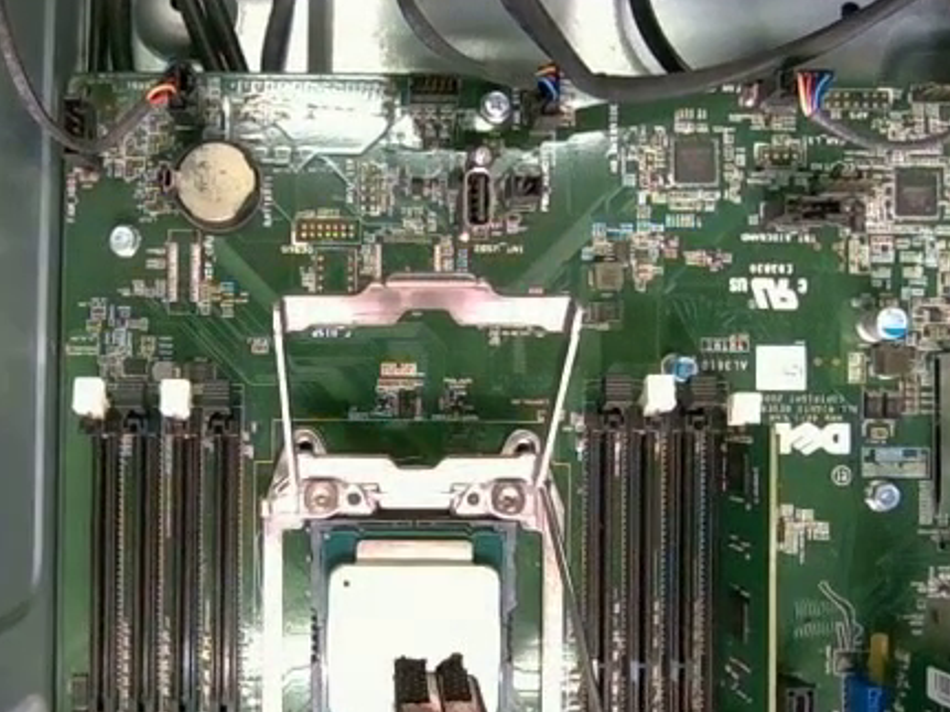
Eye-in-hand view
(1) Sorting the cpu and the coin battery seen at (217, 181) by pixel row counted from the top, largest first, which ends up first in the list: the coin battery seen at (217, 181) or the cpu?
Solution: the cpu
(2) Which way, left or right in the image, would the coin battery seen at (217, 181) be shoved if the cpu were pushed straight into it?
Solution: left
(3) If I put my fingers on the left side of the coin battery seen at (217, 181), from the camera's view, are they between the coin battery seen at (217, 181) and the cpu?
Solution: no
(4) To put the green circuit board seen at (677, 283) at the image centre by sliding the object itself, should it move left or right?
Solution: left
